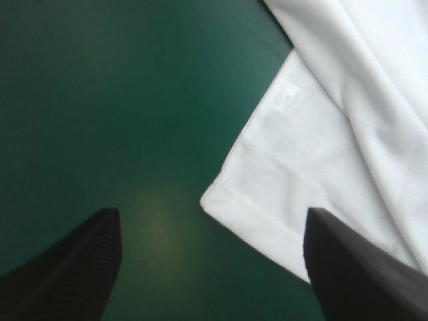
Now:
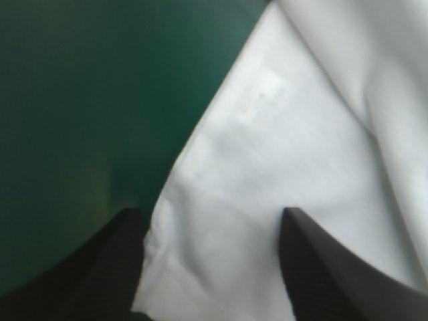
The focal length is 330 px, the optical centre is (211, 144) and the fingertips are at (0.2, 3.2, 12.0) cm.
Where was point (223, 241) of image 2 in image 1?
[266, 175]
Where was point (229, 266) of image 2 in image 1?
[268, 190]
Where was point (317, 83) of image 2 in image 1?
[317, 90]
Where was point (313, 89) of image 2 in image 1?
[315, 93]
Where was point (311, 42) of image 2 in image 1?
[313, 69]
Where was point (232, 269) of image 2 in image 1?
[270, 192]
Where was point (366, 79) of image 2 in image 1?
[341, 87]
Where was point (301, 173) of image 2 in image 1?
[310, 139]
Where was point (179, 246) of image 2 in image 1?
[239, 177]
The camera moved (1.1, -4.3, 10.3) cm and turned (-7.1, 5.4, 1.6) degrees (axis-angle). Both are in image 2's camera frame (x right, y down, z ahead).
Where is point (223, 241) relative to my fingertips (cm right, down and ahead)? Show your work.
Same point in image 1: (266, 175)
Lens distortion: small
Corrected for the turn = (266, 175) rotated by (7.1, -5.4, -1.6) degrees = (235, 133)
Disparity in y = 133 − 241 = -108 px
Pixels from centre = 133 − 144 = -11 px
Depth = (focal length × move down − pixels from centre × move ahead) ÷ disparity = (330 × (-4.3) − (-11) × 10.3) ÷ (-108) = (-1419 − (-113.3)) ÷ (-108) = -1305.7 ÷ (-108) = 12.1 cm
Right of the camera = (x − centre x) × depth ÷ focal length = (223 − 211) × 12.1 ÷ 330 = 0.4 cm
Down from the camera = (y − centre y) × depth ÷ focal length = (241 − 144) × 12.1 ÷ 330 = 3.6 cm
From the fingertips = (right, down, depth) − fingertips = (0.4, 3.6, 12.1) − (0.2, 3.2, 12.0) = (0.2, 0.4, 0.1) cm
Between the fingers? yes
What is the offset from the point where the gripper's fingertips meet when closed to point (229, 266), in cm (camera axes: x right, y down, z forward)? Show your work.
Same point in image 1: (268, 190)
Lens distortion: small
Corrected for the turn = (268, 190) rotated by (7.1, -5.4, -1.6) degrees = (237, 147)
Disparity in y = 147 − 266 = -119 px
Pixels from centre = 147 − 144 = 3 px
Depth = (focal length × move down − pixels from centre × move ahead) ÷ disparity = (330 × (-4.3) − 3 × 10.3) ÷ (-119) = (-1419 − 30.9) ÷ (-119) = -1449.9 ÷ (-119) = 12.2 cm
Right of the camera = (x − centre x) × depth ÷ focal length = (229 − 211) × 12.2 ÷ 330 = 0.7 cm
Down from the camera = (y − centre y) × depth ÷ focal length = (266 − 144) × 12.2 ÷ 330 = 4.5 cm
From the fingertips = (right, down, depth) − fingertips = (0.7, 4.5, 12.2) − (0.2, 3.2, 12.0) = (0.5, 1.3, 0.2) cm
Between the fingers? maybe
